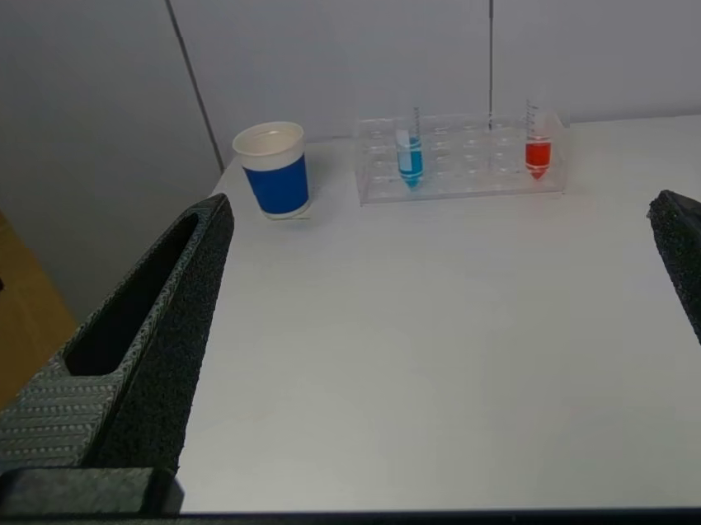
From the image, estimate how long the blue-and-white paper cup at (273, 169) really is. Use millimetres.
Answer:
114 mm.
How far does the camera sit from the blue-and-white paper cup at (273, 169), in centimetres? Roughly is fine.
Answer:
57 cm.
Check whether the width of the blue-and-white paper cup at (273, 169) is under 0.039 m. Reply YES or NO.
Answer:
NO.
